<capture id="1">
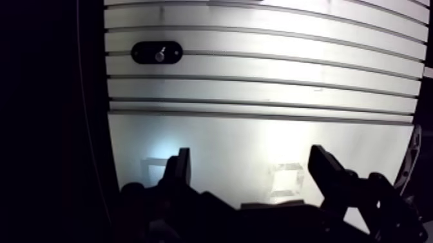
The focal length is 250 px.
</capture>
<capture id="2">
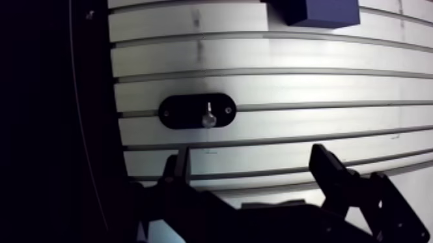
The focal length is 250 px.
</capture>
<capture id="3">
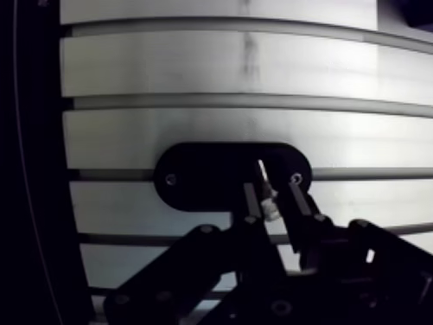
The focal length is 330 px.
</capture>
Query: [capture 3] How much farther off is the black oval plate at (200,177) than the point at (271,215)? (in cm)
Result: 3.4 centimeters
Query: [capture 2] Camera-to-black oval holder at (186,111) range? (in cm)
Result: 32.5 centimeters
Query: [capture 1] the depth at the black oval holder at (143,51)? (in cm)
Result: 46.3 centimeters
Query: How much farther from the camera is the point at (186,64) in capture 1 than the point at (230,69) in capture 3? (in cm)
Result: 28.2 centimeters
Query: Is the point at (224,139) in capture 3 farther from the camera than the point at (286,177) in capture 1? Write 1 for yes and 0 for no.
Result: 0
